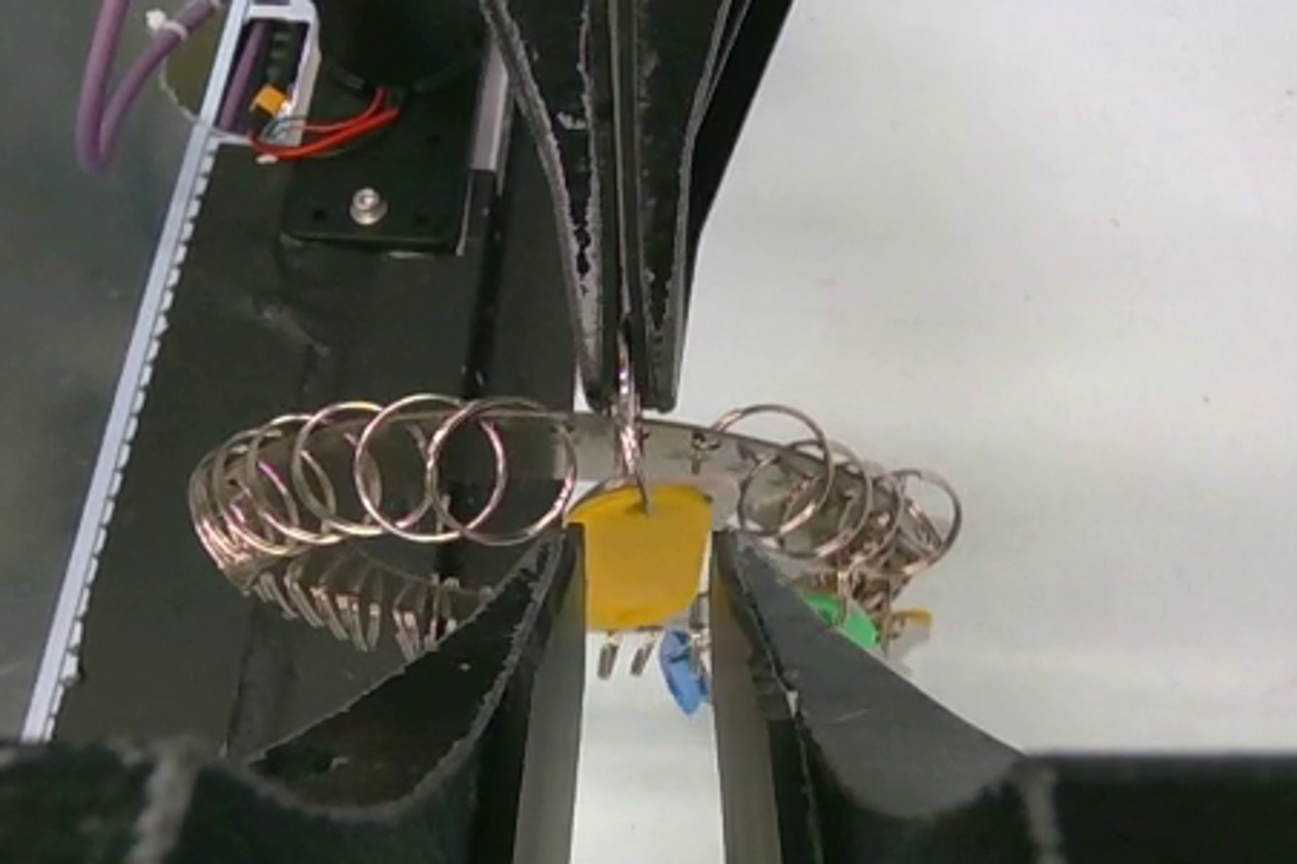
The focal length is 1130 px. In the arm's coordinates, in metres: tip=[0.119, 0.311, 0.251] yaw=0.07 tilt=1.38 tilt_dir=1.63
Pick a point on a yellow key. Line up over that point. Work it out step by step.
Yellow key: at (647, 555)
Where the gripper would land: (642, 632)
Gap right in the image ~ 0.001 m
Gap up in the image ~ 0.010 m
Image right, in the arm's axes = (cos(yaw), sin(yaw)) = (cos(0.07), sin(0.07)) = (0.998, 0.070)
Image up, in the arm's axes = (-sin(yaw), cos(yaw)) = (-0.070, 0.998)
Move = gap right * image right + gap up * image up = 0.001 * (0.998, 0.070) + 0.010 * (-0.070, 0.998) = (0.000, 0.010) m
Target = tip + move = (0.119, 0.311) + (0.000, 0.010) = (0.119, 0.321) m
Distance to move = sqrt(0.000**2 + 0.010**2) = 0.010 m
Lined up already (within 0.02 m)? 0.010 < 0.02, so yes
